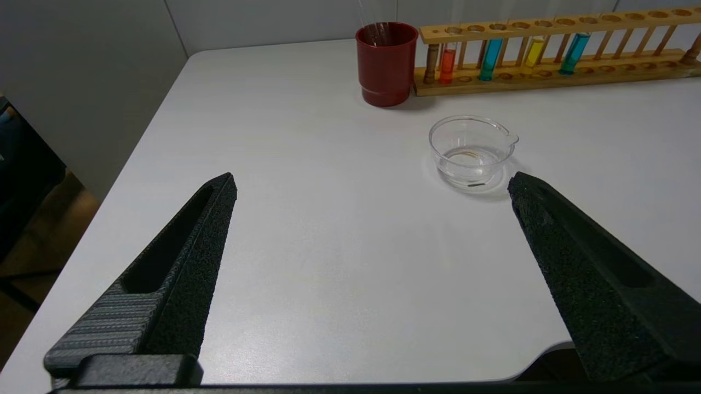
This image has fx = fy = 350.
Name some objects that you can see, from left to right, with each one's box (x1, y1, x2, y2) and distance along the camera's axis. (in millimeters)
1. dark red cup: [355, 22, 418, 107], 451 mm
2. glass stirring rod: [357, 0, 392, 47], 473 mm
3. wooden test tube rack: [415, 6, 701, 96], 532 mm
4. clear glass dish: [429, 115, 519, 192], 409 mm
5. blue test tube: [479, 39, 503, 81], 466 mm
6. yellow test tube: [521, 36, 545, 77], 482 mm
7. blue test tube: [559, 33, 590, 75], 475 mm

